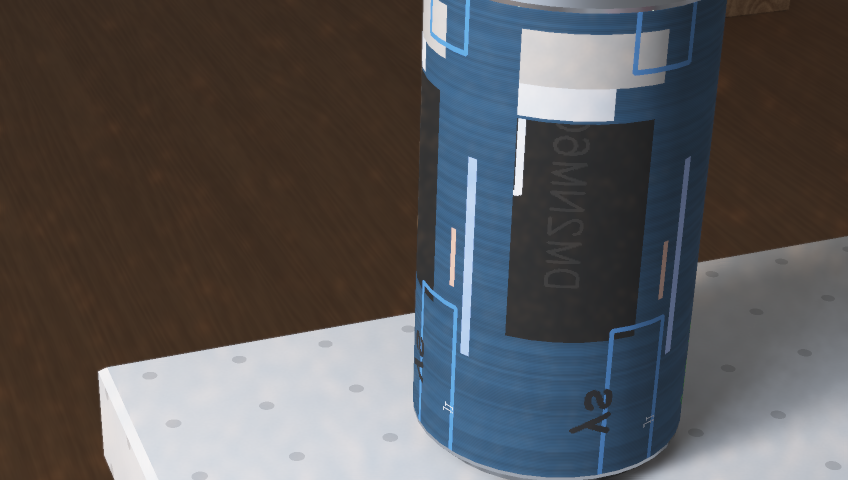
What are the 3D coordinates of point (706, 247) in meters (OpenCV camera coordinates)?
(0.374, 0.010, 2.211)

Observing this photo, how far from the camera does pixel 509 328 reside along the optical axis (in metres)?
0.369

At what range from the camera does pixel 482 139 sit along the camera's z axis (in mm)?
354

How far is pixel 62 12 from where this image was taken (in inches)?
117.19

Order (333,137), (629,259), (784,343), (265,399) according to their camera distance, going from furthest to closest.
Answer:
(333,137), (784,343), (265,399), (629,259)

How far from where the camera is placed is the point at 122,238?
219.0 centimetres

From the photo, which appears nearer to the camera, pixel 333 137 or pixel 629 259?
pixel 629 259

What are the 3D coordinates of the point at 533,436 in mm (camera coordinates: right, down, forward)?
(25, 45, 380)

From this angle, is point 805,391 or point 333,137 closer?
point 805,391

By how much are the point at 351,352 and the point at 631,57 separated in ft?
0.450

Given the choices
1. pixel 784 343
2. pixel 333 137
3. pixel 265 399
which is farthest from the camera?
pixel 333 137

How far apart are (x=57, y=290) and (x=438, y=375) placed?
1.731 meters

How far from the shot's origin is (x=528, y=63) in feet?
1.119

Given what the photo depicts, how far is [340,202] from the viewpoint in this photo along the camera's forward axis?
90.75 inches

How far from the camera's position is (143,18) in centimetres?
295.9

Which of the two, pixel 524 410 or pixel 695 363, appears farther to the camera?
pixel 695 363

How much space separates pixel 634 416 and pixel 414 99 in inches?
89.92

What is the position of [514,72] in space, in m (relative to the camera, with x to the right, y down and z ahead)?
(0.019, -0.034, 0.343)

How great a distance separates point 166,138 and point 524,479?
2.149 meters

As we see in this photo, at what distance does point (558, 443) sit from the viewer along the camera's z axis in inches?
14.97

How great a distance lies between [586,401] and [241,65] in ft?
7.989

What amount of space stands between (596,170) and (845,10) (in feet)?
9.447

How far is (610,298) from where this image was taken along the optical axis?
36.5cm
